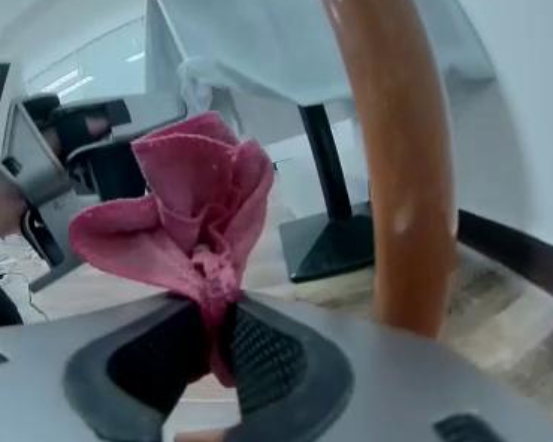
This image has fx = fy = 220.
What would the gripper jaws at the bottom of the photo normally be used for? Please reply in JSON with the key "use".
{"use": "grasping and holding objects"}
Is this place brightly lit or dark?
Brightly lit
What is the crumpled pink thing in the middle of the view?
It is a piece of pink cloth.
Distance of point (15, 176) from the lens (mm)? Number only.
71
Estimate the distance from the camera to point (27, 115). In mm, please. Number only.
68
How far from the camera would you say the cloth @ (184, 205) is (mm)? Number only.
93
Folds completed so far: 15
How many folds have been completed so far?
15 folds
